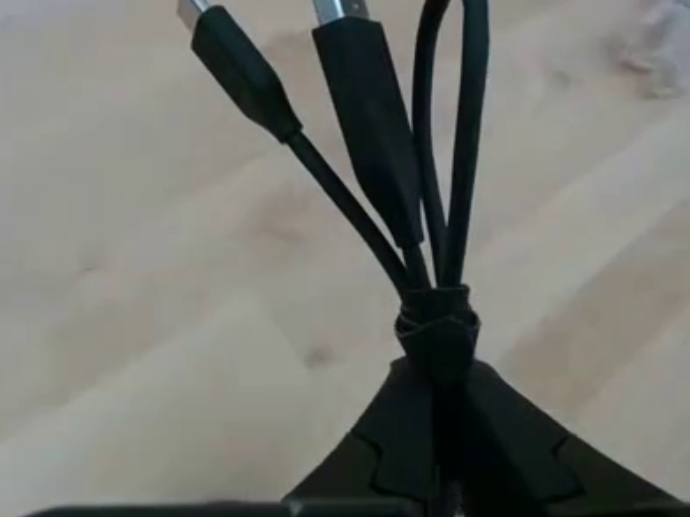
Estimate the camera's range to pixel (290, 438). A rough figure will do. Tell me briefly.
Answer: Looking through the camera, pixel (290, 438) is about 24 centimetres away.
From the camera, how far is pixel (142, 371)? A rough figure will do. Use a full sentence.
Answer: From the viewpoint of this photo, pixel (142, 371) is 23 centimetres away.
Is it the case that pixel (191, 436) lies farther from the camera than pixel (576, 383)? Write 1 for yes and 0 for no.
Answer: 0
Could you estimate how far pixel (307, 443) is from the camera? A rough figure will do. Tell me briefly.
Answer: The picture puts pixel (307, 443) at a depth of 24 centimetres.
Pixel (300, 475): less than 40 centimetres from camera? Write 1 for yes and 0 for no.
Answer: 1
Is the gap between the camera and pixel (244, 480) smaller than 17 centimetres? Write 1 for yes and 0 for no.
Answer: 0
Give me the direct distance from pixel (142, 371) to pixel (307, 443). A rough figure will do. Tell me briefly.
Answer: The estimated distance from pixel (307, 443) to pixel (142, 371) is 7 centimetres.
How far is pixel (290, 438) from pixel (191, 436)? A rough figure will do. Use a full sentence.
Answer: A string stretched from pixel (290, 438) to pixel (191, 436) would measure 4 centimetres.
